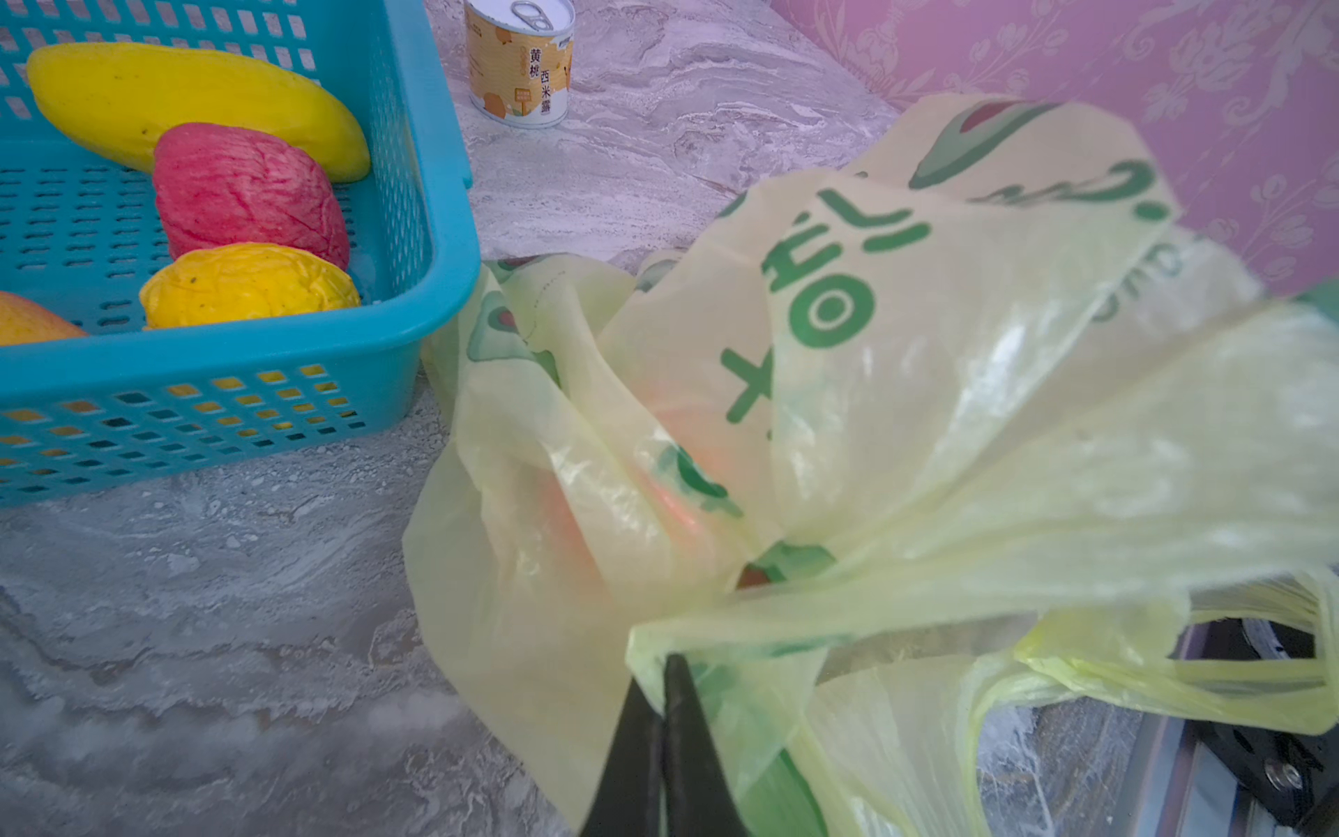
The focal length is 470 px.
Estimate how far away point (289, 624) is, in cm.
17.6
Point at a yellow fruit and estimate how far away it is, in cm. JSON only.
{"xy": [230, 283], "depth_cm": 16.4}
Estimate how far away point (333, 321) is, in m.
0.138
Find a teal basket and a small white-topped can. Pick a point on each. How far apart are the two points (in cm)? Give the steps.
Teal basket: at (216, 408), depth: about 15.7 cm
Small white-topped can: at (518, 33), depth: about 30.8 cm
Gap across the image: about 23.7 cm
Depth gap = 30.8 - 15.7 = 15.1 cm
Straight-line distance = sqrt(gap across the image^2 + depth gap^2) = sqrt(23.7^2 + 15.1^2) = 28.1 cm
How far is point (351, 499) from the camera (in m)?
0.202
